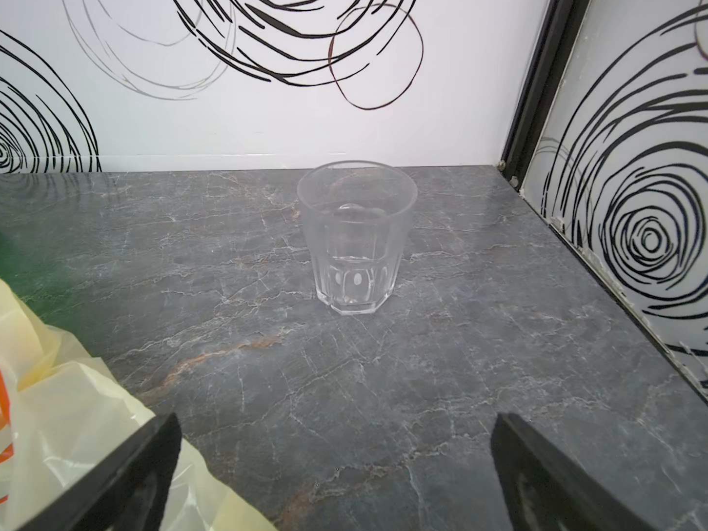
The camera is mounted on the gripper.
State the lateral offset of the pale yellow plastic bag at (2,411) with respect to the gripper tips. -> left by 16.9 centimetres
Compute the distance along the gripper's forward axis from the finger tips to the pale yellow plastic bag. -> 4.8 centimetres
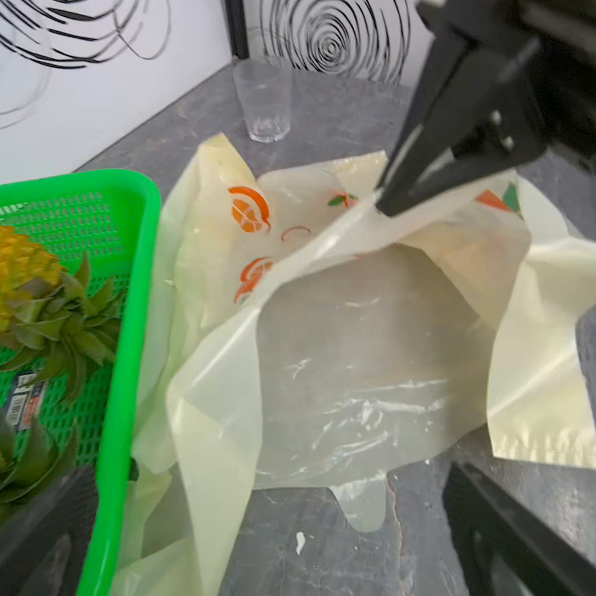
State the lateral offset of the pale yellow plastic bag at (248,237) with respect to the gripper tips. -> left by 2.3 centimetres
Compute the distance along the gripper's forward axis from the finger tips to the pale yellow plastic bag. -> 31.7 centimetres
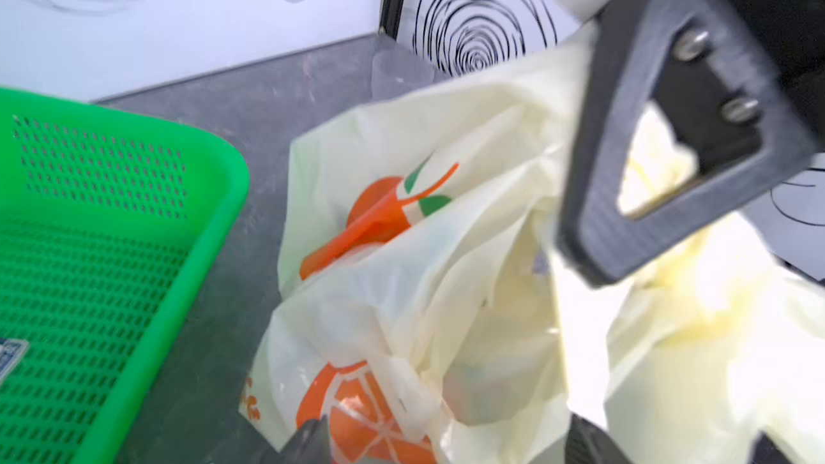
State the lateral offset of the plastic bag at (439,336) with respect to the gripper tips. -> left by 0.2 centimetres
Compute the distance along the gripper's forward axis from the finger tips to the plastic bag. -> 2.4 centimetres
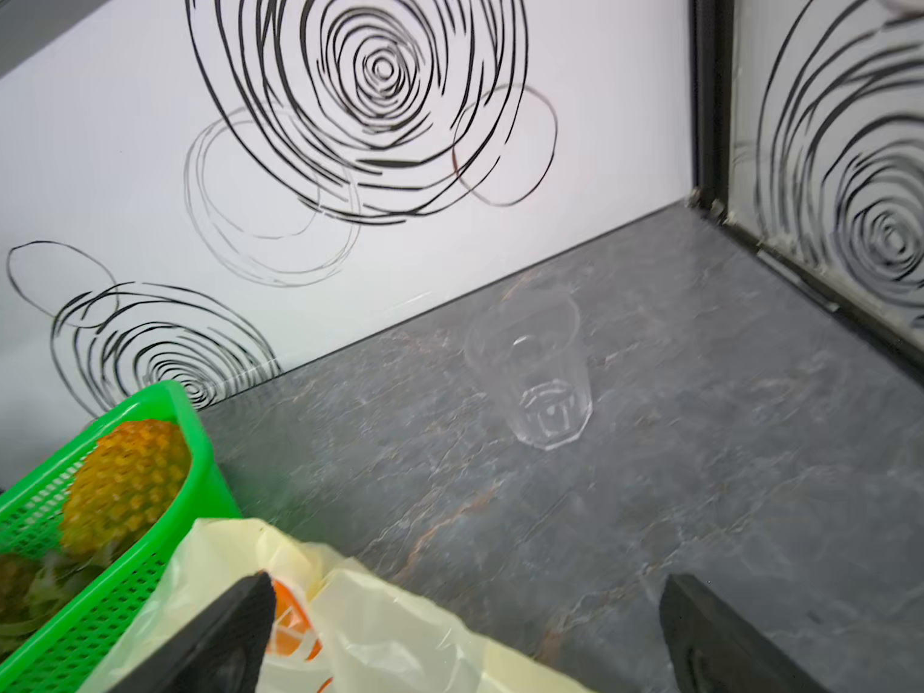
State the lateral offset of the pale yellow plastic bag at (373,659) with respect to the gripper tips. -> left by 5.3 centimetres
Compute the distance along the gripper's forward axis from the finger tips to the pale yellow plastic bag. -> 6.8 centimetres
